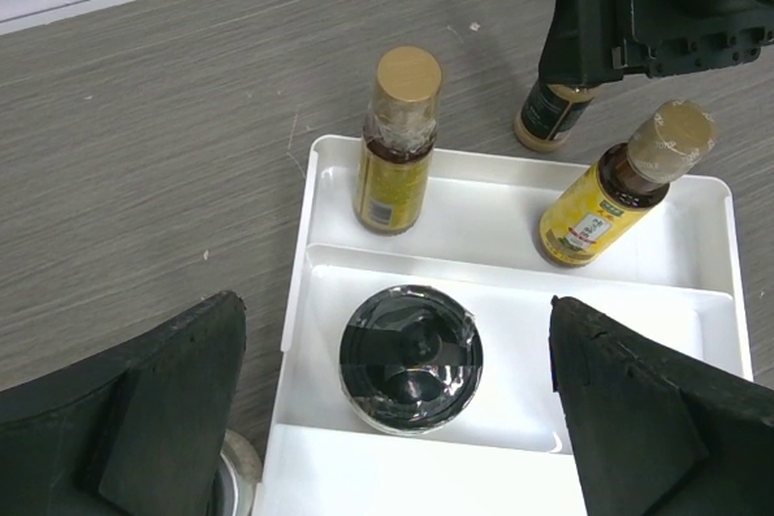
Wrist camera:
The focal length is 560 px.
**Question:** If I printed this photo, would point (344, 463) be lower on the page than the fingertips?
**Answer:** yes

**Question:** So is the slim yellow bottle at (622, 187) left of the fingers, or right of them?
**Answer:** right

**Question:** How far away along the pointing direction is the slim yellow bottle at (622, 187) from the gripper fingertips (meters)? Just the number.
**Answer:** 0.114

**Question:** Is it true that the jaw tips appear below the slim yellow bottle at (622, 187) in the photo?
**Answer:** yes

